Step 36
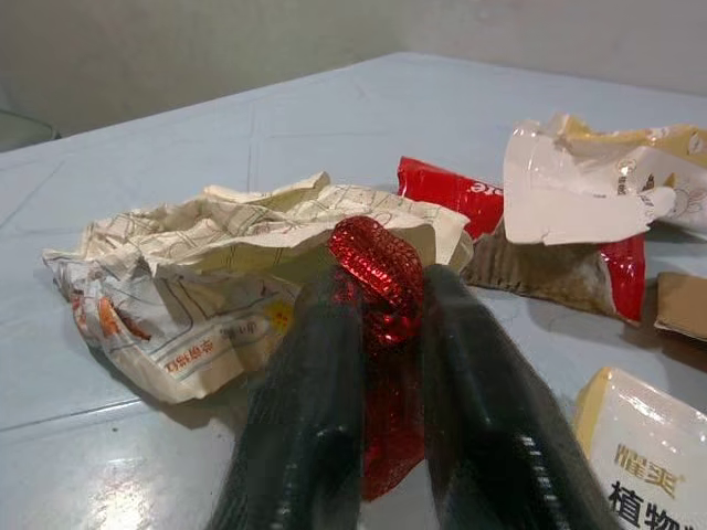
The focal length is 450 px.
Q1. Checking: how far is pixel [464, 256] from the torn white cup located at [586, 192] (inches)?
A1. 3.7

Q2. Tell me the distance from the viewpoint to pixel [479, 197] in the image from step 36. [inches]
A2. 7.8

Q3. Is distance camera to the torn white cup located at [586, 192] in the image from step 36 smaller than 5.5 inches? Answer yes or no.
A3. no

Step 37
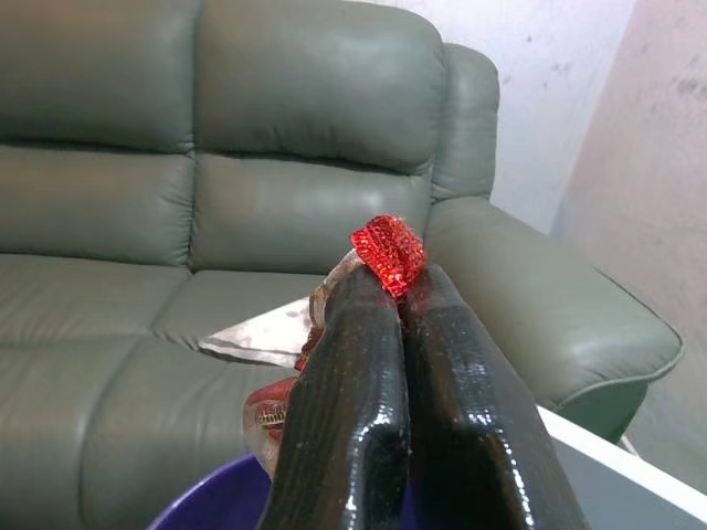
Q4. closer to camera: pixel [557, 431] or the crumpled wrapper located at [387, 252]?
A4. crumpled wrapper located at [387, 252]

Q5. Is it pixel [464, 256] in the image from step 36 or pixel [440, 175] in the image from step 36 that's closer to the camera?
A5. pixel [464, 256] in the image from step 36

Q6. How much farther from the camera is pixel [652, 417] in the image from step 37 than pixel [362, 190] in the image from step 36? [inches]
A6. 31.1

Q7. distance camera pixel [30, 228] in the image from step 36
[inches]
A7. 8.7

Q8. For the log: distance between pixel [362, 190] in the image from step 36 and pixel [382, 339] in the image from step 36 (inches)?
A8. 4.3

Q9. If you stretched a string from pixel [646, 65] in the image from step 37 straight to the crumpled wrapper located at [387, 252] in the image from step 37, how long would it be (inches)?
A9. 52.2

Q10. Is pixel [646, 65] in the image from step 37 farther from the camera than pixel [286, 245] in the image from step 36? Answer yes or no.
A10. yes

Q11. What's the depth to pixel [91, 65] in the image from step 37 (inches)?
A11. 34.2

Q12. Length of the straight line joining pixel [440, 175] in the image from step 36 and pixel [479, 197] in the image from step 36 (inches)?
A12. 0.9

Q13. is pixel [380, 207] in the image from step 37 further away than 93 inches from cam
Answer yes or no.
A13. no

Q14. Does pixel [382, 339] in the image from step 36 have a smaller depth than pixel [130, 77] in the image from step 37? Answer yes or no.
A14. yes

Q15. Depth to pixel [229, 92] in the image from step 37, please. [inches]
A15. 35.5

